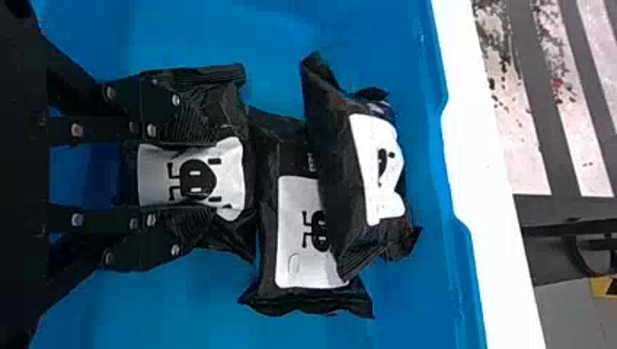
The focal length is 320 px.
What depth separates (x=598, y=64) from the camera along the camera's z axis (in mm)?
2317

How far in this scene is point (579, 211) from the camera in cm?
174.5

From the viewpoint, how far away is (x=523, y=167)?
162.2 centimetres

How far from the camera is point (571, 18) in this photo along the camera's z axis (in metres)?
2.328

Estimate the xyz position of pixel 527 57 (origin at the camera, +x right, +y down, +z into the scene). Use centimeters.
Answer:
(131.5, -71.2, 192.4)

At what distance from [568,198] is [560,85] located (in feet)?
2.564

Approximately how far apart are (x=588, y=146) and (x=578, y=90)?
403 millimetres

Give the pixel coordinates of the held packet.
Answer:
(191, 181)

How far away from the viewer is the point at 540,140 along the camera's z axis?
1.757 m

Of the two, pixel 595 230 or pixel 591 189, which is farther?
pixel 591 189

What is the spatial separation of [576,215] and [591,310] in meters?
0.483

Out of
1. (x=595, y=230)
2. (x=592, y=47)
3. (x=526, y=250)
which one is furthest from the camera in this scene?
(x=592, y=47)

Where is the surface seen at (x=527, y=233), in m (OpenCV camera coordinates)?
(0.901, 0.254, 1.319)

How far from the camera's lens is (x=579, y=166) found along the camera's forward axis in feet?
6.102

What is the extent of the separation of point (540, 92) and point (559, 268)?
40.42 inches

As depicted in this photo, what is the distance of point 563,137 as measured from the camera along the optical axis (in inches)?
73.65

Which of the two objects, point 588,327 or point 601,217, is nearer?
point 588,327

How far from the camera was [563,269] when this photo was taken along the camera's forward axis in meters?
1.559
